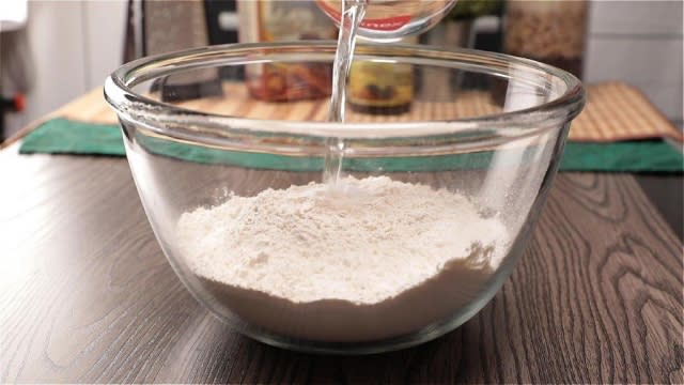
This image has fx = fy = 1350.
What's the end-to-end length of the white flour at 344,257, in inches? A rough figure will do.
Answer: 6 in.
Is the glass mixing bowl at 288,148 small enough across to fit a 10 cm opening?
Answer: No.
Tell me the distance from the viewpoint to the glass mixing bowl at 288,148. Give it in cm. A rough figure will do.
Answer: 66 cm.
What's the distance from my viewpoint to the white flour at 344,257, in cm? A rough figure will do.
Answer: 69 cm.
